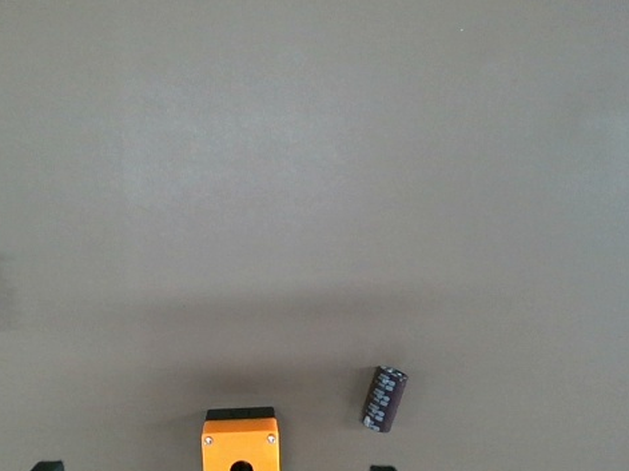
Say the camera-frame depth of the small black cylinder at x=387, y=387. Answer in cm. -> 52.1 cm from the camera.
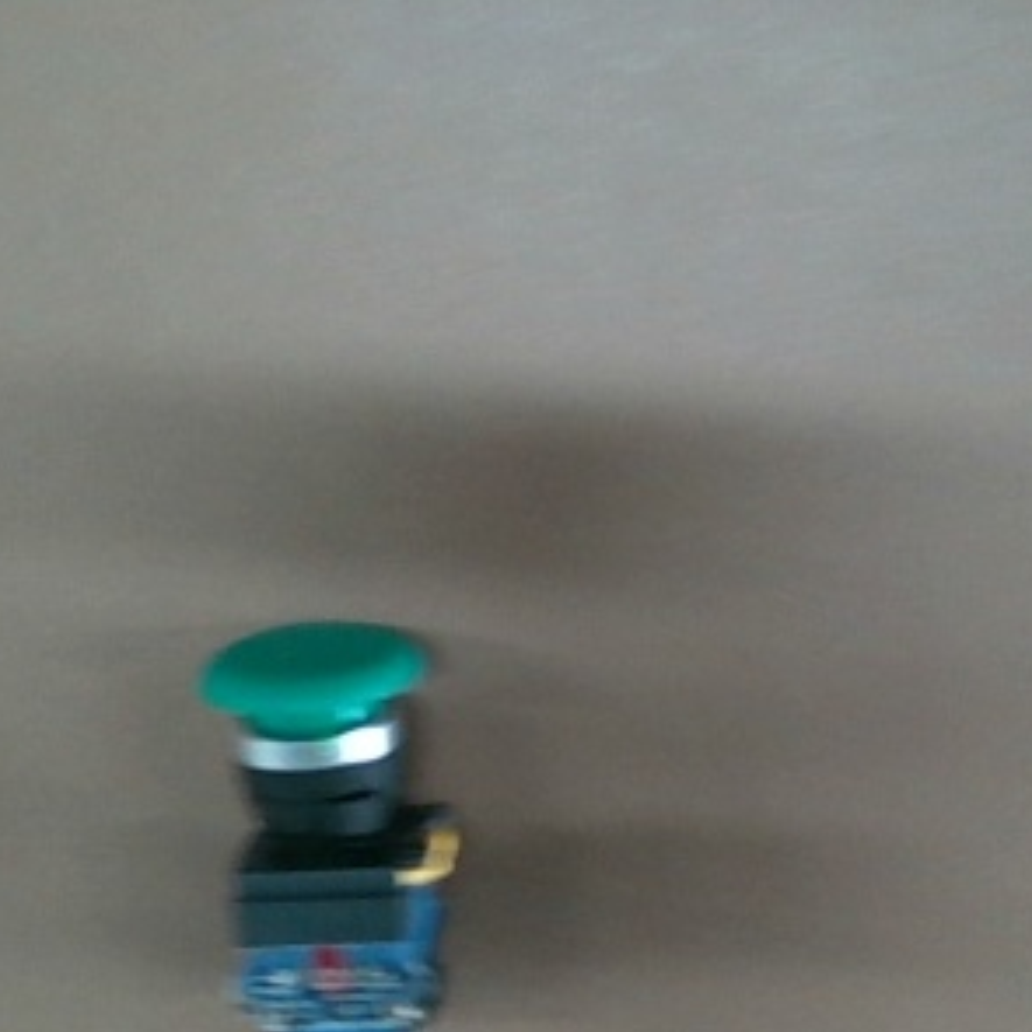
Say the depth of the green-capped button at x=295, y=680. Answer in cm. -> 23.5 cm from the camera.
